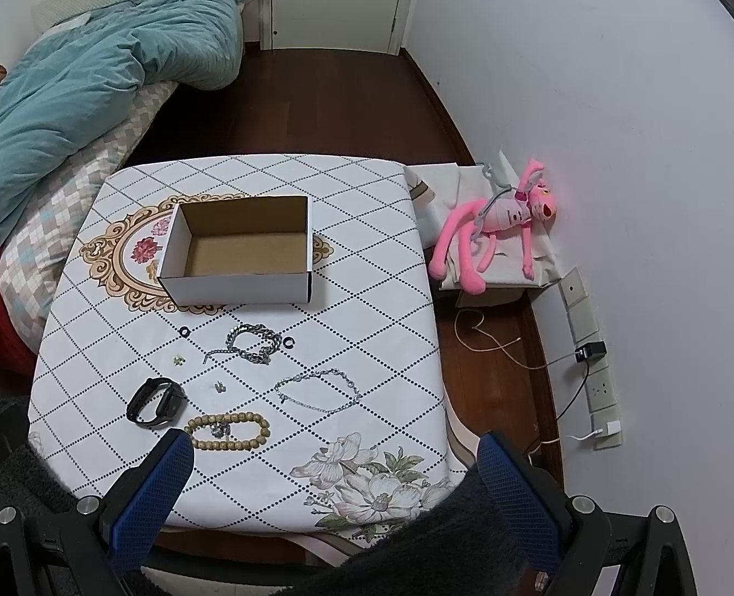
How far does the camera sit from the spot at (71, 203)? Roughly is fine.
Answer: 0.43 m.
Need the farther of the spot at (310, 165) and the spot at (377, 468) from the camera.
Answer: The spot at (310, 165).
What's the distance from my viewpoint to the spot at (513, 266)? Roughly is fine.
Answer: 0.85 m.
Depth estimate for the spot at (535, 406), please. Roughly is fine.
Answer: 0.87 m.
